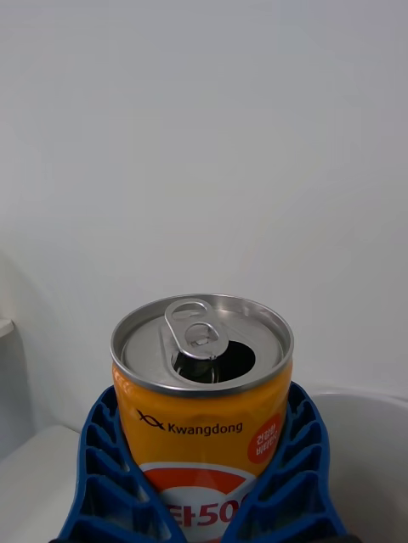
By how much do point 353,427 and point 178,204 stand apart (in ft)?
0.849

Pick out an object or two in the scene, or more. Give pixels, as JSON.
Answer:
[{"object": "can", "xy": [202, 399]}]

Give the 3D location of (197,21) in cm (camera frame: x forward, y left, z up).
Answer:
(25.6, 0.4, 19.5)

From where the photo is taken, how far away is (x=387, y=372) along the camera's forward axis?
0.270 meters

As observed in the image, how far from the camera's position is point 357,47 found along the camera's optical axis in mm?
205

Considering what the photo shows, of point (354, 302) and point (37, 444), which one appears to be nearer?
point (354, 302)

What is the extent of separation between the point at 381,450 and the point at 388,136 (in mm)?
249

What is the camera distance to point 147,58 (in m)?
0.293

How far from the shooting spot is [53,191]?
17.47 inches

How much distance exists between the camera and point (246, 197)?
0.283m

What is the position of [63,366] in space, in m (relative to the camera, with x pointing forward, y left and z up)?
(0.651, 0.274, -0.185)

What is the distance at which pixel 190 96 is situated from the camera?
0.280 metres

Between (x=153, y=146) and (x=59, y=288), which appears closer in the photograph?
(x=153, y=146)

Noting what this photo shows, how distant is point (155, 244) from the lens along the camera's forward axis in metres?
0.368

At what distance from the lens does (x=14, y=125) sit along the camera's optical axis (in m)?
0.448

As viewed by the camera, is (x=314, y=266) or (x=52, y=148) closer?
(x=314, y=266)

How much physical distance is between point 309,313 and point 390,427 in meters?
0.111

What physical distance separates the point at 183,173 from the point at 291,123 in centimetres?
10.9
